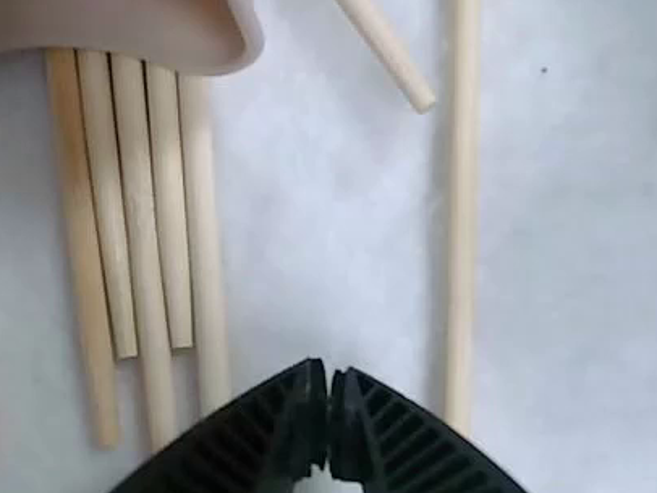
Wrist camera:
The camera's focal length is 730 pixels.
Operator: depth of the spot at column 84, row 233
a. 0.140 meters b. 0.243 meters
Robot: a.
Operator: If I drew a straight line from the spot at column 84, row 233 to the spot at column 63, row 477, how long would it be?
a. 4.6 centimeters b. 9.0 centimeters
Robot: a.
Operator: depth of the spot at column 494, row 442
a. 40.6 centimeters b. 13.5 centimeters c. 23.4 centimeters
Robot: b.
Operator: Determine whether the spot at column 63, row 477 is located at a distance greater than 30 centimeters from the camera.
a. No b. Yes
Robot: a.
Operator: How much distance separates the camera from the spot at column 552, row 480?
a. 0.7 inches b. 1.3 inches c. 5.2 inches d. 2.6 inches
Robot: c.
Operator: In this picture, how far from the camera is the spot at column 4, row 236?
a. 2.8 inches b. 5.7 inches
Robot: b.
